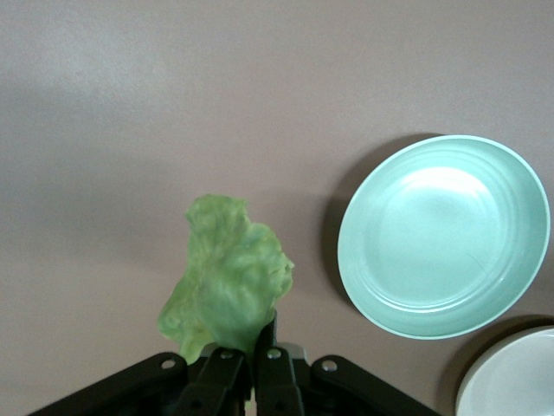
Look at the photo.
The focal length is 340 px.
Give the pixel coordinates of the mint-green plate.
x=442, y=236
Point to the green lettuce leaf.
x=228, y=277
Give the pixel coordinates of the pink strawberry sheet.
Not in the image
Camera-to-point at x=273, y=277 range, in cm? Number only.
12.9
